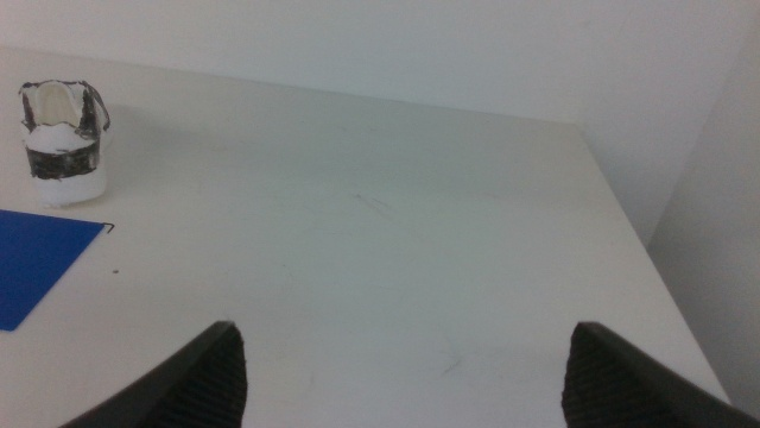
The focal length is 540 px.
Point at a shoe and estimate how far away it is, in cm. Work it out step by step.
Location: (63, 128)
Edges: (63, 81), (72, 202)
Apparent size = sqrt((72 - 63)^2 + (202 - 81)^2) = 121 px
Real size ≈ 8.4 cm
Depth = focal length * real size / apparent size = 540 * 8.4 / 121 = 37.5 cm
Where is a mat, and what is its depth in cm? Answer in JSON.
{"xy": [36, 262], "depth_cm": 33.4}
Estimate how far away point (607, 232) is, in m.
0.449
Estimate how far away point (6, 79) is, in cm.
53.7
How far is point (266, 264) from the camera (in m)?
0.360
